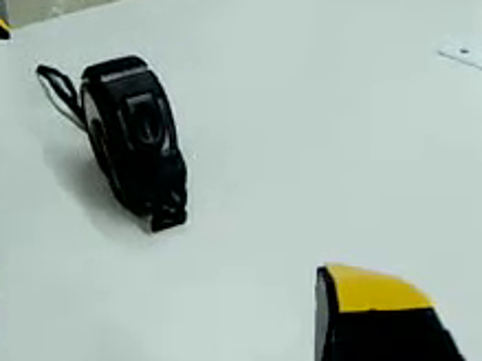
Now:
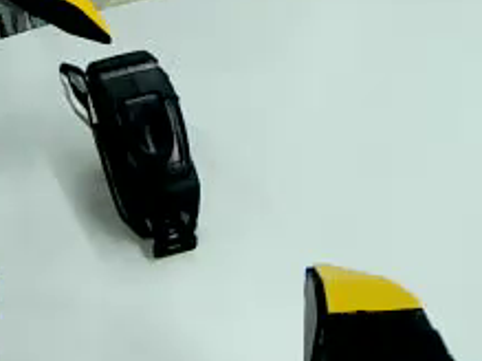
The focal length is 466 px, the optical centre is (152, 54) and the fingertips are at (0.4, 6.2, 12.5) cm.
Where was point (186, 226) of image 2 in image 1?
[178, 203]
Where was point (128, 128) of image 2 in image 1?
[129, 122]
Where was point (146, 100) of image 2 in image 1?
[143, 98]
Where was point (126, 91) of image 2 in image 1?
[126, 91]
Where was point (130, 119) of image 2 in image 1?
[131, 114]
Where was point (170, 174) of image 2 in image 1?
[163, 160]
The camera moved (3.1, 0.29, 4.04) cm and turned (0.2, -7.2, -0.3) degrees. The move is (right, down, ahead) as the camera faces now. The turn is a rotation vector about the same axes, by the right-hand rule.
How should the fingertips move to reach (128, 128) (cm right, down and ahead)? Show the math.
Same point in image 1: (129, 122)
Lens distortion: small
Corrected for the turn = (129, 122) rotated by (-0.2, 7.2, 0.3) degrees = (187, 124)
Shift in x = 187 - 128 = 59 px
Pixels from centre = 187 - 152 = 35 px
Depth = (focal length * move right - pixels from centre * move ahead) / shift = (466 * 3.1 - 35 * 4.04) / 59 = (1444.6 - 141.4) / 59 = 1303.2 / 59 = 22.1 cm
Right of the camera = (x - centre x) * depth / focal length = (128 - 152) * 22.1 / 466 = -1.1 cm
Down from the camera = (y - centre y) * depth / focal length = (128 - 54) * 22.1 / 466 = 3.5 cm
From the fingertips = (right, down, depth) - fingertips = (-1.1, 3.5, 22.1) - (0.4, 6.2, 12.5) = (-1.5, -2.7, 9.6) cm
Is that point where the fingertips would close? no
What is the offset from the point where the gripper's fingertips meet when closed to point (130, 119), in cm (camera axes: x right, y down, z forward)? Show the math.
Same point in image 1: (131, 114)
Lens distortion: small
Corrected for the turn = (131, 114) rotated by (-0.2, 7.2, 0.3) degrees = (189, 116)
Shift in x = 189 - 130 = 59 px
Pixels from centre = 189 - 152 = 37 px
Depth = (focal length * move right - pixels from centre * move ahead) / shift = (466 * 3.1 - 37 * 4.04) / 59 = (1444.6 - 149.48) / 59 = 1295.12 / 59 = 22.0 cm
Right of the camera = (x - centre x) * depth / focal length = (130 - 152) * 22.0 / 466 = -1.0 cm
Down from the camera = (y - centre y) * depth / focal length = (119 - 54) * 22.0 / 466 = 3.1 cm
From the fingertips = (right, down, depth) - fingertips = (-1.0, 3.1, 22.0) - (0.4, 6.2, 12.5) = (-1.4, -3.1, 9.5) cm
Is that point where the fingertips would close? no
